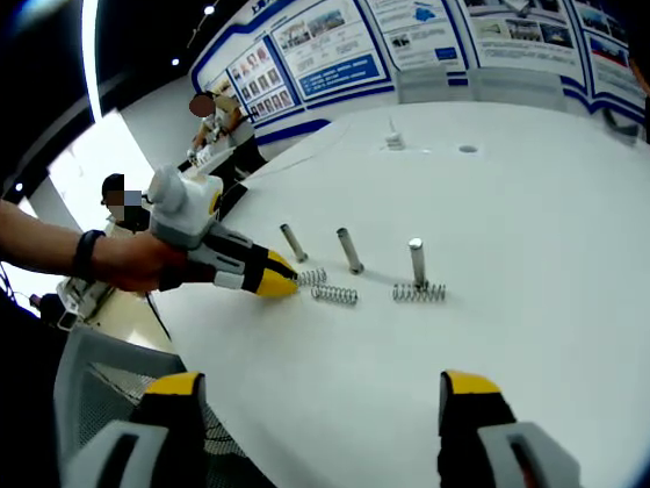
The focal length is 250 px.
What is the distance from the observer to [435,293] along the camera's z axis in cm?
21.6

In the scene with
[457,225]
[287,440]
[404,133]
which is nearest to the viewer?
[287,440]

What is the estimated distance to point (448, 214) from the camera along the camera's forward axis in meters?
0.30

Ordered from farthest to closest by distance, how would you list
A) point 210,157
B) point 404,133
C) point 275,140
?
1. point 275,140
2. point 210,157
3. point 404,133

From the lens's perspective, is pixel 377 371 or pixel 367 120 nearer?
pixel 377 371

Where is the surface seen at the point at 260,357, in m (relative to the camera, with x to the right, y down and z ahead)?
(-0.069, 0.120, 0.234)

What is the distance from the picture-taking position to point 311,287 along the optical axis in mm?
290

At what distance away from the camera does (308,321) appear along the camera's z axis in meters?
0.25

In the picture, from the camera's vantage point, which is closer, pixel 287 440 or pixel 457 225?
pixel 287 440

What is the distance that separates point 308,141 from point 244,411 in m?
0.92

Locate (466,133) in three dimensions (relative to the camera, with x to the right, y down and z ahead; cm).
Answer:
(35.2, -28.6, 49.6)

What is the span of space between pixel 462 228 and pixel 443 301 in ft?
0.37

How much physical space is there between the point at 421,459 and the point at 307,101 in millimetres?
3122

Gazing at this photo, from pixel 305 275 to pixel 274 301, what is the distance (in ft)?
0.17

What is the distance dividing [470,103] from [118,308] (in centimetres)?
403.1

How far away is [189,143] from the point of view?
3.72 m

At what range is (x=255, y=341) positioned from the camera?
0.26m

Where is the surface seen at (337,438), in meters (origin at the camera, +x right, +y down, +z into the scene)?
(0.010, 0.151, 0.146)

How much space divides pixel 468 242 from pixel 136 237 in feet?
1.24

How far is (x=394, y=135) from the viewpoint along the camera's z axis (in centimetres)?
49.7

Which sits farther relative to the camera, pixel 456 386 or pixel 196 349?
pixel 196 349

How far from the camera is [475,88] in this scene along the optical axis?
2.357 ft

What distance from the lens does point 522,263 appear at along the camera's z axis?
7.72 inches
